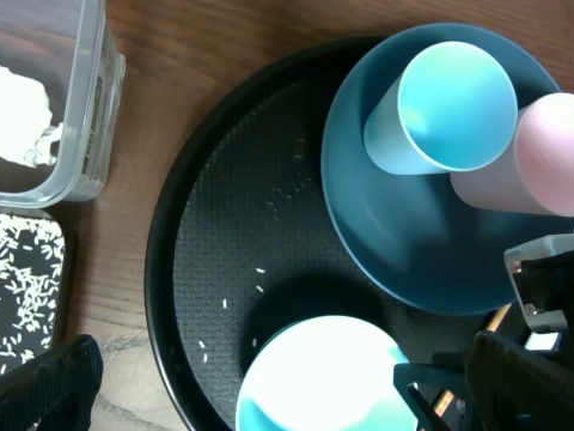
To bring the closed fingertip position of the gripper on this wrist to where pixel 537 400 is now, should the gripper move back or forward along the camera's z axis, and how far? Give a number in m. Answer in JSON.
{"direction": "back", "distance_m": 0.024}

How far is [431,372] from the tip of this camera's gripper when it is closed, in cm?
15.4

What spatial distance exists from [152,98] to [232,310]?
0.163 metres

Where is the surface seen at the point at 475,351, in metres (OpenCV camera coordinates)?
(0.045, 0.033, 0.093)

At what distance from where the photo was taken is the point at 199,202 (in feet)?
0.913

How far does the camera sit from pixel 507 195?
0.813ft

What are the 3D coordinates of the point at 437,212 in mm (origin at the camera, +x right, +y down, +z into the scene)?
(120, -2, 310)

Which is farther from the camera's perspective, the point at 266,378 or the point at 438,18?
the point at 438,18

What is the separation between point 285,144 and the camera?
293 millimetres

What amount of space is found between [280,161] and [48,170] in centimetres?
16.0

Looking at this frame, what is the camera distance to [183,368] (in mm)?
267

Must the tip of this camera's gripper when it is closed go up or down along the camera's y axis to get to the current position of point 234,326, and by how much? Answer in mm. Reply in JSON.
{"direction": "down", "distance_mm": 45}

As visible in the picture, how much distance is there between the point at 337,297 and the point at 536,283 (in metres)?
0.148

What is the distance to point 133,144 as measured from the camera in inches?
10.85

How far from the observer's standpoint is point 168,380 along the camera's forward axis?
252mm

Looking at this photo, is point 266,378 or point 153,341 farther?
point 266,378

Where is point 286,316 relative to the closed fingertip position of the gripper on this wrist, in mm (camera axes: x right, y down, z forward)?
(1, 40, 191)

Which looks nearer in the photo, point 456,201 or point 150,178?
point 150,178

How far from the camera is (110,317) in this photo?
0.876 ft

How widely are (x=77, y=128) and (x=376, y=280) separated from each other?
195 mm

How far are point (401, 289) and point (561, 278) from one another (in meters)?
0.119

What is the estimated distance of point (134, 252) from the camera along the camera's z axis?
0.272 metres

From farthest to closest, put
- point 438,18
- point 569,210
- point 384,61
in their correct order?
1. point 438,18
2. point 384,61
3. point 569,210

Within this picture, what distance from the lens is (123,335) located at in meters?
0.268

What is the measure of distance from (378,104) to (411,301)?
0.440 ft

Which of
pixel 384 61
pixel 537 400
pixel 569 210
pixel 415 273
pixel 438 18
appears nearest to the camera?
pixel 537 400

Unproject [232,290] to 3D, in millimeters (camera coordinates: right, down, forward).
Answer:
(-39, 54, 279)
